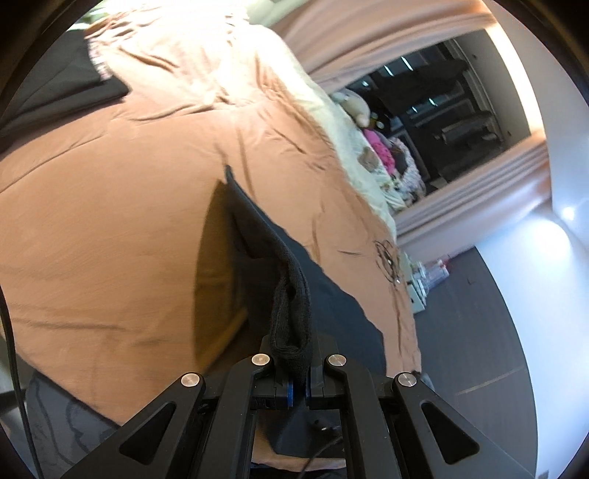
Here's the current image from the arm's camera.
Input: Quick sanity check: the spot at (131, 379) more than 10 cm out from the camera? Return a boolean.
Output: true
Input: Quick sanity check: the spot at (214, 315) more than 40 cm out from the camera? Return a boolean.
Output: false
Input: Quick sanity check: the spot at (485, 308) more than 90 cm out from the camera? Return a boolean.
Output: true
Input: Quick sanity check: the spot at (354, 210) more than 41 cm out from the camera? Return a boolean.
Output: true
